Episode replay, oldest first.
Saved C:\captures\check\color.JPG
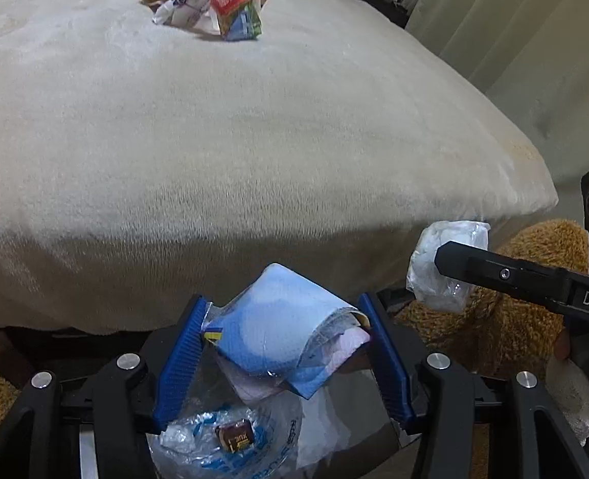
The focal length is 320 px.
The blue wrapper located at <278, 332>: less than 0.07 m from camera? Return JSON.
{"estimate": false}
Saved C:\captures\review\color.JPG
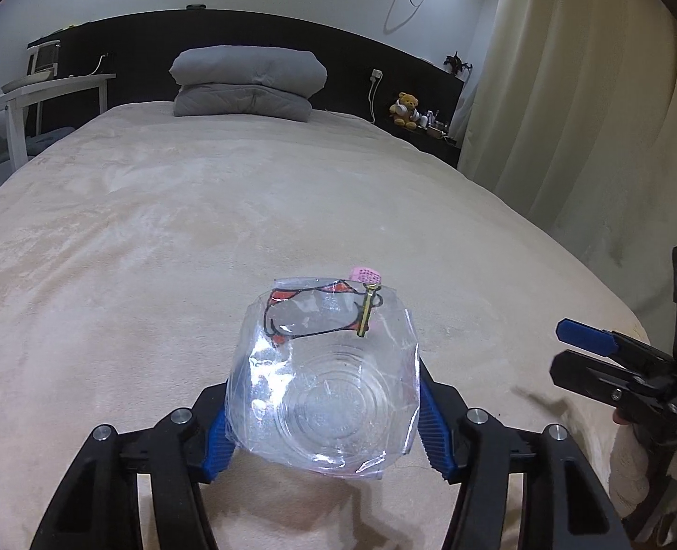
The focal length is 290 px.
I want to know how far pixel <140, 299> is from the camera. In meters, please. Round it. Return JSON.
{"estimate_m": 0.20}
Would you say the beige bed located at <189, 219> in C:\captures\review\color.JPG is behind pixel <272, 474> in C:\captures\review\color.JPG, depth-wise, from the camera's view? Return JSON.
{"estimate": true}
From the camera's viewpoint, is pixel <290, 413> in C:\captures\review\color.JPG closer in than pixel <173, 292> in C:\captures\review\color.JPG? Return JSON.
{"estimate": true}
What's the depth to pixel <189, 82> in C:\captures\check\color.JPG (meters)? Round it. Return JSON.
{"estimate_m": 0.21}
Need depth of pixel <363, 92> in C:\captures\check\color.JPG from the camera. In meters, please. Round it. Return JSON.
{"estimate_m": 0.31}
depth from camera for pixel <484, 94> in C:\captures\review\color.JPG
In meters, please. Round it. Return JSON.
{"estimate_m": 1.50}
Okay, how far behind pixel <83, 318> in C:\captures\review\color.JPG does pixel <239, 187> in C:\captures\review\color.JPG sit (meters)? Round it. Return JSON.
{"estimate_m": 0.24}
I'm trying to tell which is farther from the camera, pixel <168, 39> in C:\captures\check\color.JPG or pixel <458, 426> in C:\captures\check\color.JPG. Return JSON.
{"estimate": "pixel <168, 39> in C:\\captures\\check\\color.JPG"}
